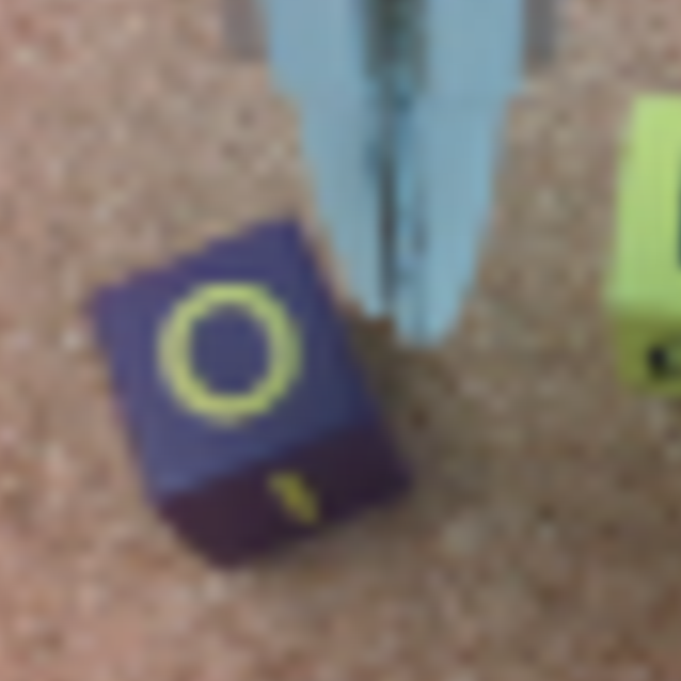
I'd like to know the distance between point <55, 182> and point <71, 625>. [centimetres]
7.8 cm
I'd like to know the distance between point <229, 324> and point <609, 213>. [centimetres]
7.1 cm
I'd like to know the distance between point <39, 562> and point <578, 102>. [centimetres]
11.6 cm
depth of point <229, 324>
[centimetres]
24.0 cm
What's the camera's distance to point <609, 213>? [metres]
0.272 m
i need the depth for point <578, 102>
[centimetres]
28.0 cm
